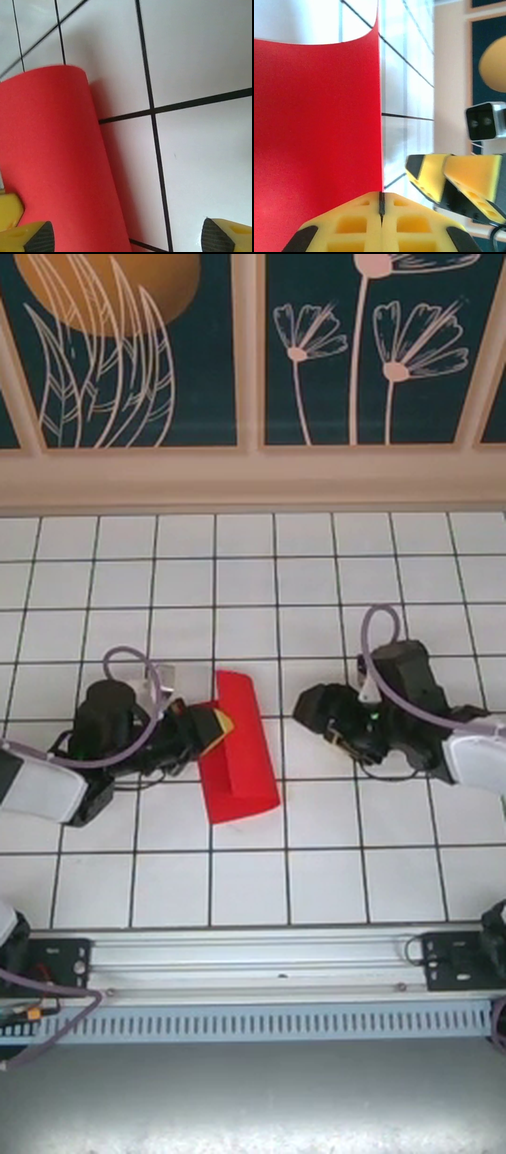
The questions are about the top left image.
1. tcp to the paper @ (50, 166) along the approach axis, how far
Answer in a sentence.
Projected onto the approach axis, the distance from the fingertips to the paper @ (50, 166) comes to 6.9 cm.
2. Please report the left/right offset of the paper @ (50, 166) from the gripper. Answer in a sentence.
The side-to-side move that centers the gripper on the paper @ (50, 166) is 5.1 cm to the left.
